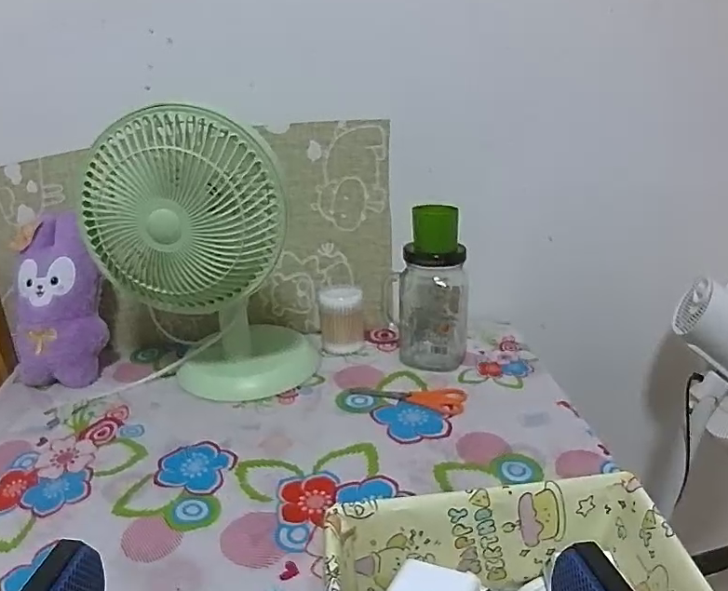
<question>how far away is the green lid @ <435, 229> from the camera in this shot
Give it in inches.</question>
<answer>24.7in</answer>
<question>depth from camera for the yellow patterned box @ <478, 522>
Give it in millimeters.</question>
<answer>317mm</answer>
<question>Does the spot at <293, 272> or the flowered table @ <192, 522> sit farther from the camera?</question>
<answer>The spot at <293, 272></answer>
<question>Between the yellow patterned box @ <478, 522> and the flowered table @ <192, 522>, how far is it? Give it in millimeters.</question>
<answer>244mm</answer>
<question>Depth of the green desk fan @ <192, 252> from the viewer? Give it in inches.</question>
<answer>20.5in</answer>
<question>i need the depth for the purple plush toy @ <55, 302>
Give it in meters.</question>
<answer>0.636m</answer>
